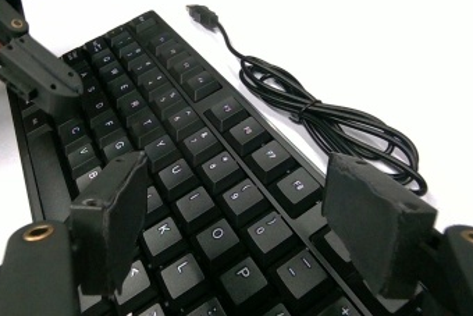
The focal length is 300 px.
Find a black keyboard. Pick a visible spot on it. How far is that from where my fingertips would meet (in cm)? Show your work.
Where the fingertips would meet: pixel (229, 172), depth ≈ 11.2 cm
Black keyboard: pixel (244, 254), depth ≈ 11.9 cm
Forward = object depth - fingertip depth = 11.9 - 11.2 = 0.7 cm
Right of the fingertips ≈ 0.6 cm
Down from the fingertips ≈ 3.3 cm
Straight-line distance = sqrt(forward^2 + right^2 + down^2) = sqrt(0.7^2 + 0.6^2 + 3.3^2) = 3.4 cm
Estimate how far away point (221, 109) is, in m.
0.161
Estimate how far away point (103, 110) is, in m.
0.182
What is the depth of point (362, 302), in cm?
10.2
